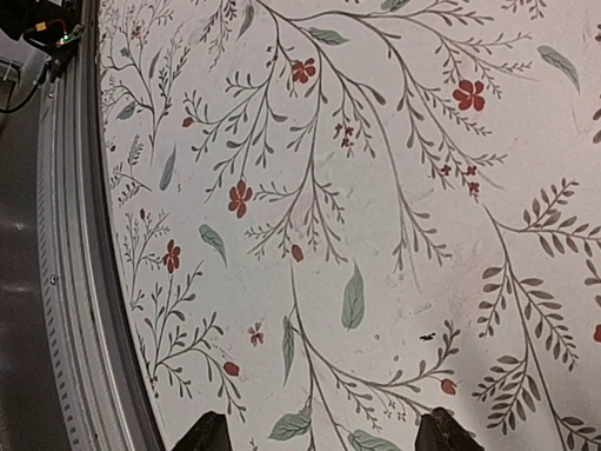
Give the depth of the point at (267, 444) relative to the camera. I need it in millimetres. Reply in plain English.
Answer:
Approximately 173mm.
If you measured straight from the point at (342, 405) to the point at (267, 444) with a ruler, what would you get, in millimetres? Reply in plain English.
Answer:
That's roughly 49mm.
Please determine whether the point at (342, 405) is closer to the camera than the point at (575, 312). (Y/N)
Answer:
N
Estimate depth: the point at (555, 346). I need it in millimetres. Reply in plain English.
Answer:
Its depth is about 111mm.
Is the point at (324, 378) or the point at (49, 284) the nearer one? Reply in plain English.
Answer:
The point at (324, 378) is closer.
